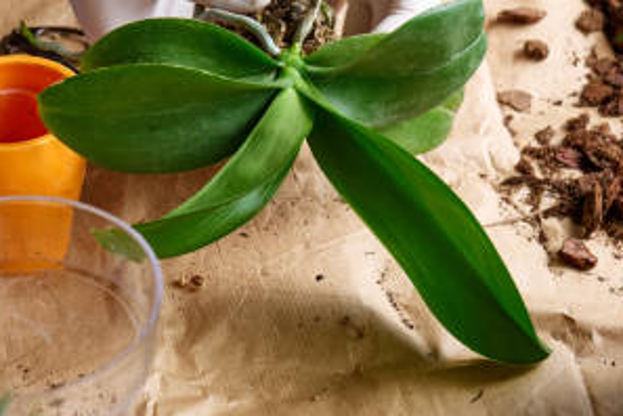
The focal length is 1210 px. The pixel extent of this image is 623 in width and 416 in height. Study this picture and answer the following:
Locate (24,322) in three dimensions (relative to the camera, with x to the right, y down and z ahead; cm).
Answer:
(-18, 7, 75)

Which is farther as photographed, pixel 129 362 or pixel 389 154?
pixel 389 154

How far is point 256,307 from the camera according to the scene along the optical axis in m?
0.83

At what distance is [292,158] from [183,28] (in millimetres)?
111

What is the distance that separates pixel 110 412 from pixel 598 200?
42 centimetres

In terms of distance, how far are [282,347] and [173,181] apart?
19 centimetres

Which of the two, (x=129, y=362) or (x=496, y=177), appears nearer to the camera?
(x=129, y=362)

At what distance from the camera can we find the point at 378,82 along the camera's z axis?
0.79 meters

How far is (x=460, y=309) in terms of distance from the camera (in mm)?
769

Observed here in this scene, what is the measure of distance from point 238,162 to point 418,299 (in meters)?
0.17

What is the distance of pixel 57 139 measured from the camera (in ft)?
2.61

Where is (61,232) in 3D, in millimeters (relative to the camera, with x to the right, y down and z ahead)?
(-150, 14, 726)

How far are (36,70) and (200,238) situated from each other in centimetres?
18

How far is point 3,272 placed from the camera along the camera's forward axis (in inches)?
29.6

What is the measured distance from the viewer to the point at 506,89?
40.1 inches

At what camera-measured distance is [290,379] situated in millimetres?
785

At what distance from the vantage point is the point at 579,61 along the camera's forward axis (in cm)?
104

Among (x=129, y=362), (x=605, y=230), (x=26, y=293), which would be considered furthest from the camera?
(x=605, y=230)

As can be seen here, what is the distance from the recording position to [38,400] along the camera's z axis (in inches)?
23.3

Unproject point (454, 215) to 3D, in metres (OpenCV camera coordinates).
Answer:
(0.09, 0.00, 0.76)

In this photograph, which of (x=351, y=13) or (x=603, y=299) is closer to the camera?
(x=603, y=299)

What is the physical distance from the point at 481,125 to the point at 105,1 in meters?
0.32

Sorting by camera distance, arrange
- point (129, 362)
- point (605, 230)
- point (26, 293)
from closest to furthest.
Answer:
1. point (129, 362)
2. point (26, 293)
3. point (605, 230)
